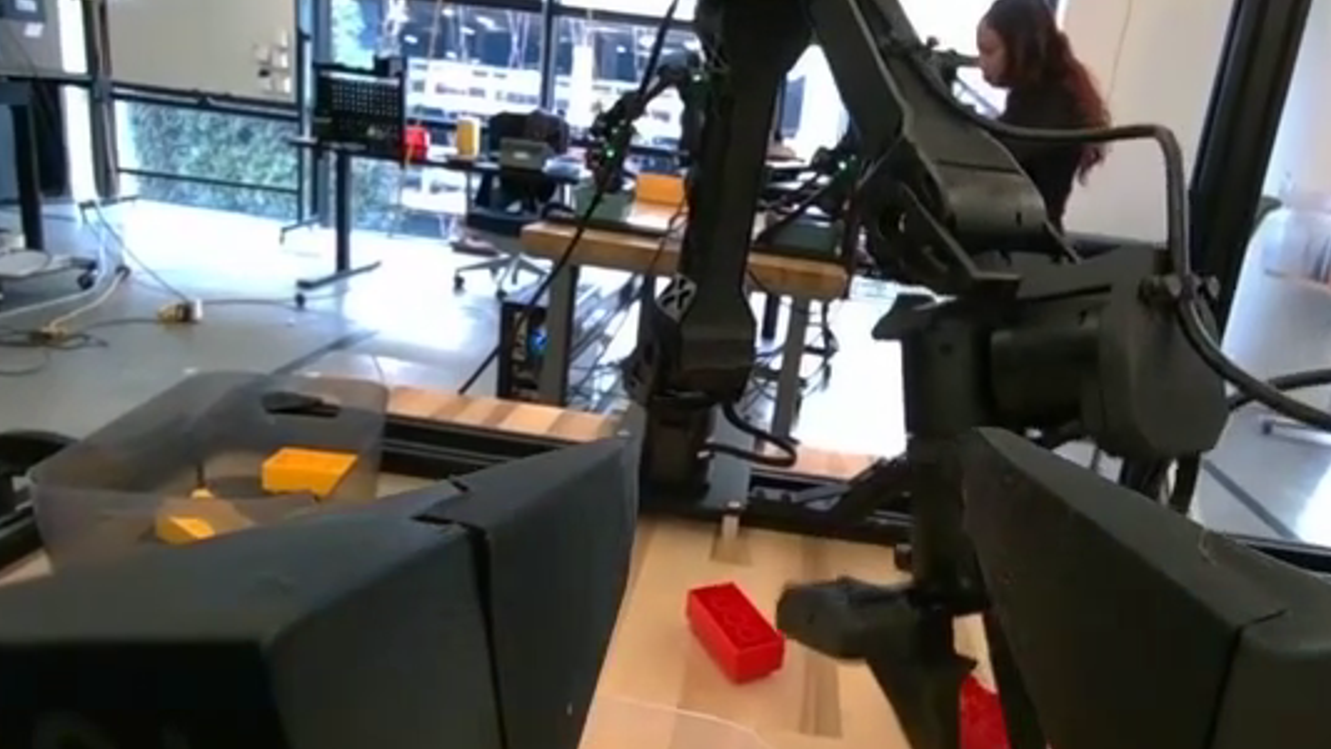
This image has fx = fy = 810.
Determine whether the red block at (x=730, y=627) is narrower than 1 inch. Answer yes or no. no
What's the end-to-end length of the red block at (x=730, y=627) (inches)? 2.7 inches
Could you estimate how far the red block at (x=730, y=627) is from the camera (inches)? 18.8 inches
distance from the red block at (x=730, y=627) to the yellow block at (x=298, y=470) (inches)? 12.7 inches
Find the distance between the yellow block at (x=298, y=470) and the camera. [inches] 22.2 inches
